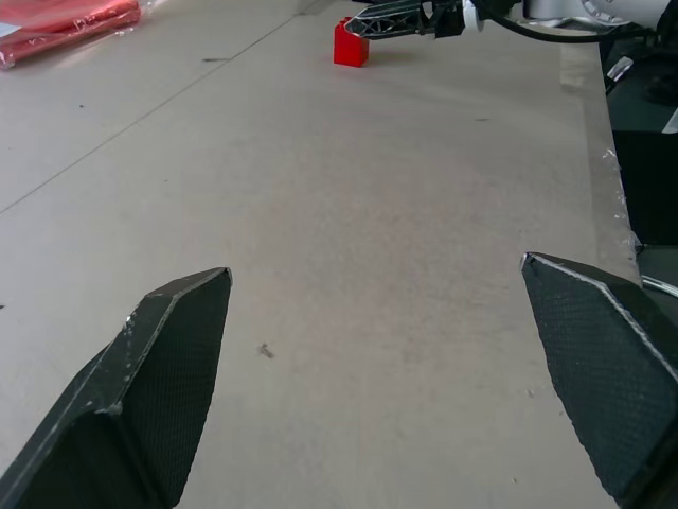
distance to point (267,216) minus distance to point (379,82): -5.7 in
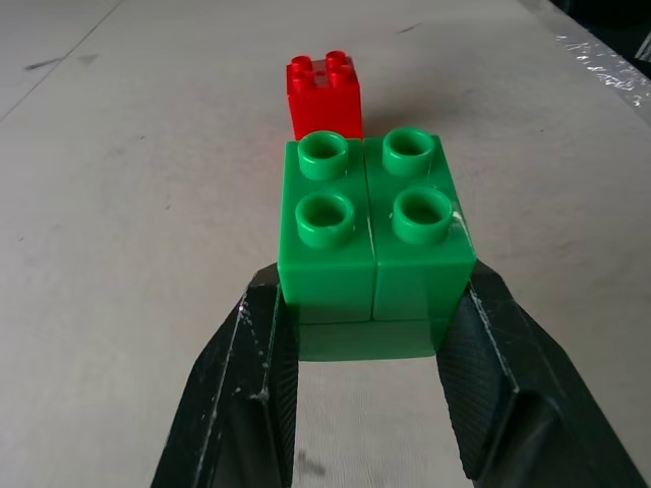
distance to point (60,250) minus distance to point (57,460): 2.2 in
